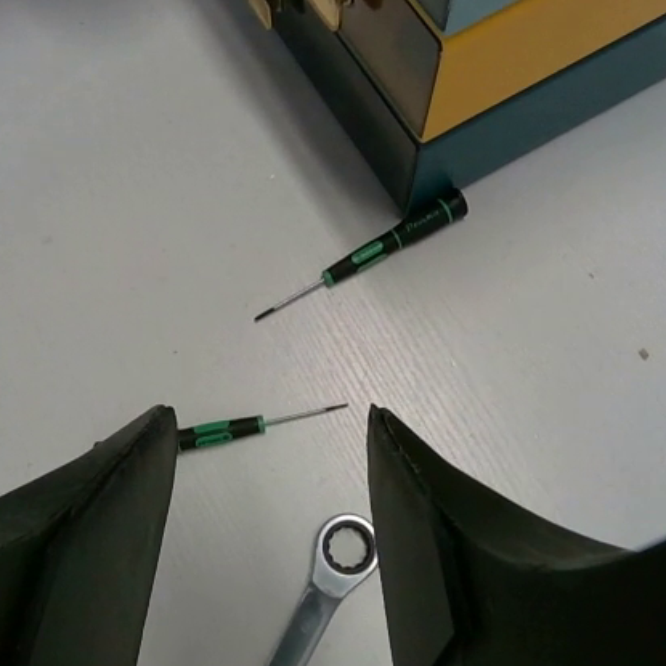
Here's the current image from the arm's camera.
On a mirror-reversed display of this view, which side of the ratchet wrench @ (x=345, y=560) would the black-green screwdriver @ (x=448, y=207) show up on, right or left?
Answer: Left.
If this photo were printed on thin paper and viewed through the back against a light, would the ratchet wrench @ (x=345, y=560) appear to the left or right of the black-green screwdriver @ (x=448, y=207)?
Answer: Right.
